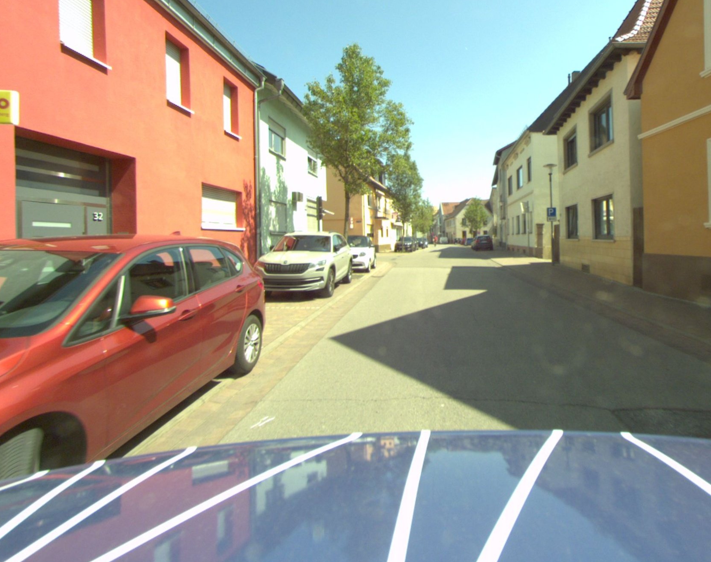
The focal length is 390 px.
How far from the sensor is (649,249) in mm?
8440

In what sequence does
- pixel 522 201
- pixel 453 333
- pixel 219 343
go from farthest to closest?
pixel 522 201 > pixel 453 333 > pixel 219 343

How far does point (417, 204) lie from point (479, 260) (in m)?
8.48

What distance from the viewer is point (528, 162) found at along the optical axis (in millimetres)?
24415

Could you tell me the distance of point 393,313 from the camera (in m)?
8.49

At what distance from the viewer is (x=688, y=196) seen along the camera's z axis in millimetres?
7033

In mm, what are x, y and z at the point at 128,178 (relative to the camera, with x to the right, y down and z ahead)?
(-4391, -2101, 8597)

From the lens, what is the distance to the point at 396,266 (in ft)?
67.0

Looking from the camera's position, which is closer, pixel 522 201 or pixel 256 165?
pixel 256 165

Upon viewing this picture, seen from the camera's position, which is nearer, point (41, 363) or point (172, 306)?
point (41, 363)

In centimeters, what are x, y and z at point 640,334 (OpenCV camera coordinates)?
(666, 130, 823)

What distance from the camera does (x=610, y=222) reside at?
10.8m

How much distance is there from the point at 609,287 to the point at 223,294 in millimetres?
11192

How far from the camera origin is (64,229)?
7938mm

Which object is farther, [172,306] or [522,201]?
[522,201]

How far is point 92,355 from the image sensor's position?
2.77 m

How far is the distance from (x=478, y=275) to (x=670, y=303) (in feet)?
54.9

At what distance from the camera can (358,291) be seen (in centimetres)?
1237

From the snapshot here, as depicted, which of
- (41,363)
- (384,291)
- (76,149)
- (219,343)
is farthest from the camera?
(384,291)

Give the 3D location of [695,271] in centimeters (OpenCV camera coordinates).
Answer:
(707, -15, 699)

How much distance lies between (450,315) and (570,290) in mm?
7844

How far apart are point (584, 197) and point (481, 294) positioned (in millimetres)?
5572

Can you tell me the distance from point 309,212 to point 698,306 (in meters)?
16.8
